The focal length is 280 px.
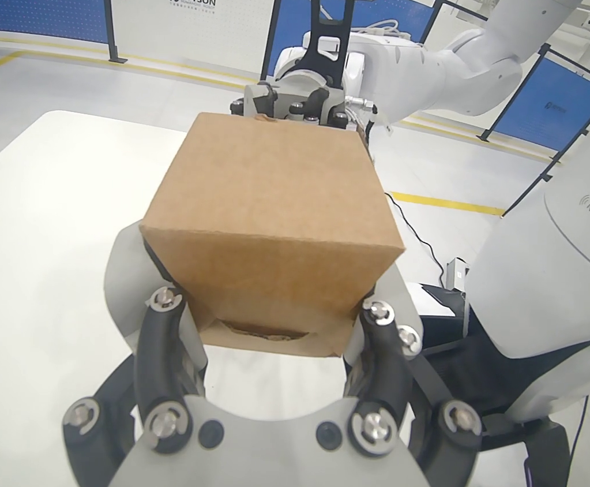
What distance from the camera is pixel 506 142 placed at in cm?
373.6

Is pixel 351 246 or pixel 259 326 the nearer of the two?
pixel 351 246

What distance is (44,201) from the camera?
0.357m

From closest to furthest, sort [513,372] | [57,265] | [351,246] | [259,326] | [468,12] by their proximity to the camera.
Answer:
1. [351,246]
2. [259,326]
3. [57,265]
4. [513,372]
5. [468,12]

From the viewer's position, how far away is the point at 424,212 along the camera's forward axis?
75.60 inches

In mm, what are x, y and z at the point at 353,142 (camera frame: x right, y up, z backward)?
(25, 43, -120)

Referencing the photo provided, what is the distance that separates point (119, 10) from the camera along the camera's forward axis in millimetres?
2113

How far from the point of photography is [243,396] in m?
0.276

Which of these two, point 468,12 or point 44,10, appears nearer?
point 44,10

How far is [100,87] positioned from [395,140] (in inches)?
102.39

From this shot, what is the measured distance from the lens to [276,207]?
0.086 metres

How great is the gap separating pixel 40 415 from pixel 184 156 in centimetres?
27.4

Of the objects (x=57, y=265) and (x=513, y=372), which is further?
(x=513, y=372)

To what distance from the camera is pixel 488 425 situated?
673 mm

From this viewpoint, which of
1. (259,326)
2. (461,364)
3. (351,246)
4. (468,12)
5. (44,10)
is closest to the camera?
(351,246)

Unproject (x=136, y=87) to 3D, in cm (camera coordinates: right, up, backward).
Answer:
(-129.3, 127.9, -209.4)

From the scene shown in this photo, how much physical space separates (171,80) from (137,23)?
562 mm

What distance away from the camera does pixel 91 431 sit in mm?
62

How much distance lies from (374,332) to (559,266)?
359 millimetres

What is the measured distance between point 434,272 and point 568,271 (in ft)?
4.236

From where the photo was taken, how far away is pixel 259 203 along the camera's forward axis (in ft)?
0.283

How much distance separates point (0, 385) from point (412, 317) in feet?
1.105

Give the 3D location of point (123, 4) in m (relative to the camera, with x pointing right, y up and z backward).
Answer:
(-1.458, 2.045, -2.092)
